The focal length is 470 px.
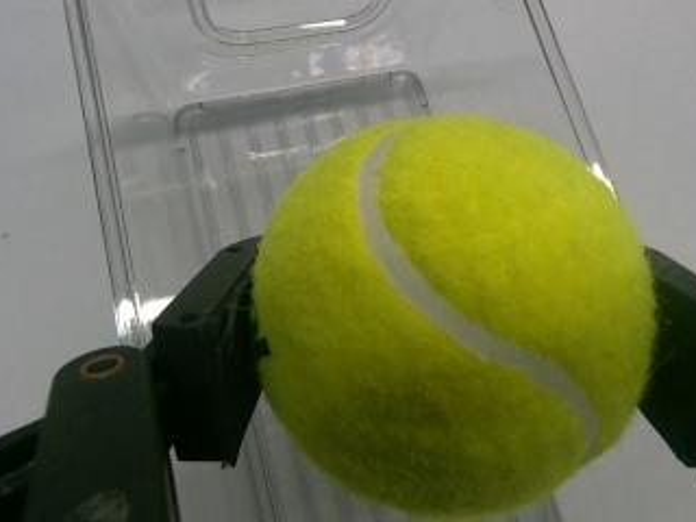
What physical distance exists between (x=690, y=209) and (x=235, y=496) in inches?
7.93

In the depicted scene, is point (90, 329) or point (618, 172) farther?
point (618, 172)

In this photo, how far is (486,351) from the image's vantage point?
4.9cm

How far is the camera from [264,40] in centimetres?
18.2

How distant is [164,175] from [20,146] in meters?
0.05

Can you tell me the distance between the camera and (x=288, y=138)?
174 millimetres

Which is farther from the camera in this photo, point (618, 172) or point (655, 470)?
point (618, 172)

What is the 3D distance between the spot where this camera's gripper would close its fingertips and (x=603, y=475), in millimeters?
111

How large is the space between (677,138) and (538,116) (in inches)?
2.47

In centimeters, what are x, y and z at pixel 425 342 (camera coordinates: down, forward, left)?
(0.9, 4.9, -0.8)

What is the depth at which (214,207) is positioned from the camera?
16.7cm

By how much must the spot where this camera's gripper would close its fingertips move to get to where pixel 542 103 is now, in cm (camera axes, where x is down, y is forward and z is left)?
(-6.7, 7.7, -6.1)

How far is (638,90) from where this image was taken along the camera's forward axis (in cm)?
19.2

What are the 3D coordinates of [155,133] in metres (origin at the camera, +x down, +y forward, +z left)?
(-0.045, 0.171, 0.067)

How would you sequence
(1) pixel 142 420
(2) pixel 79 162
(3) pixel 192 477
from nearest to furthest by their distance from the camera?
(1) pixel 142 420 < (3) pixel 192 477 < (2) pixel 79 162

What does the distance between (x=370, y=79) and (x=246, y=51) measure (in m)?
0.05

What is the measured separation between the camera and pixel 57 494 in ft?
0.16

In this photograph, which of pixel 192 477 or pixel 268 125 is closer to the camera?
pixel 192 477

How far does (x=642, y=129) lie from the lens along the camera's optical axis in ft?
0.62

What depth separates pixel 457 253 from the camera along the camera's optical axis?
0.05 m

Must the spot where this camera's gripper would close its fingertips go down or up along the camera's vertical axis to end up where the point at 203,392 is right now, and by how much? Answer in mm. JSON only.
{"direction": "down", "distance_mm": 17}

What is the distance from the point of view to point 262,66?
7.07 inches

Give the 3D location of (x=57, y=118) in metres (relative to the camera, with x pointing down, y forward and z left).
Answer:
(-0.051, 0.176, 0.103)

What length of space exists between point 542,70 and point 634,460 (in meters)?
0.15

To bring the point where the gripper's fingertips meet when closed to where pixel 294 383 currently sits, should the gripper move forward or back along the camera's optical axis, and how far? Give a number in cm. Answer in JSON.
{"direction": "back", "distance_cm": 5.0}

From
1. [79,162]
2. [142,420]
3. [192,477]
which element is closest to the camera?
[142,420]
